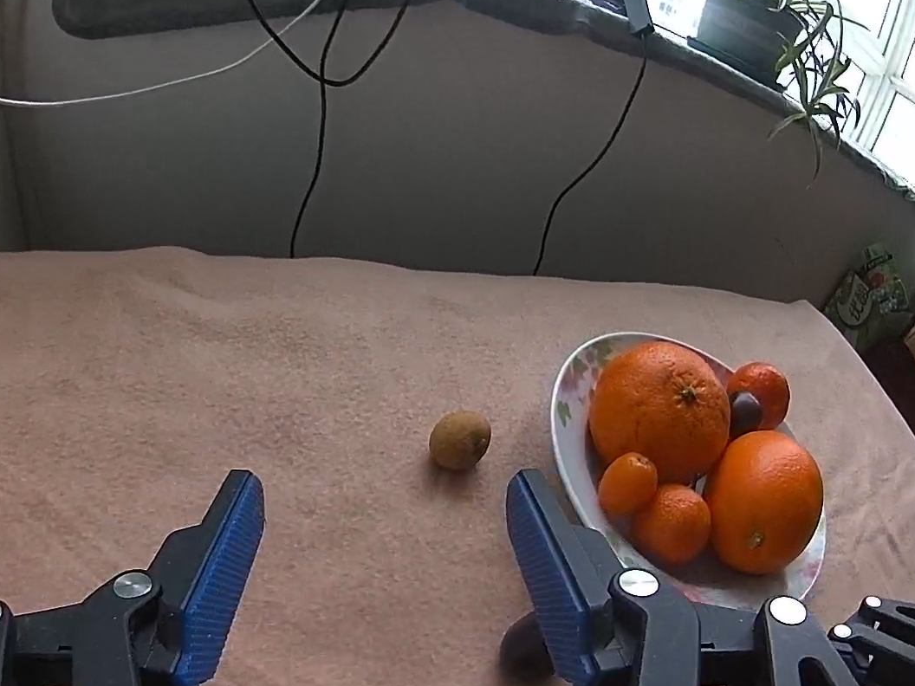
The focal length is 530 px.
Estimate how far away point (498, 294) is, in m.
0.34
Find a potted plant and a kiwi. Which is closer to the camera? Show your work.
Potted plant: pixel (768, 27), depth ≈ 41.7 cm
Kiwi: pixel (461, 437), depth ≈ 22.2 cm
Depths: 22.2 < 41.7
Closer: kiwi
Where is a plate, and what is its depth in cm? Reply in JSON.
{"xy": [706, 578], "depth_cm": 19.1}
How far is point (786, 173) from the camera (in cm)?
51.3
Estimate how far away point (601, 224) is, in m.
0.52
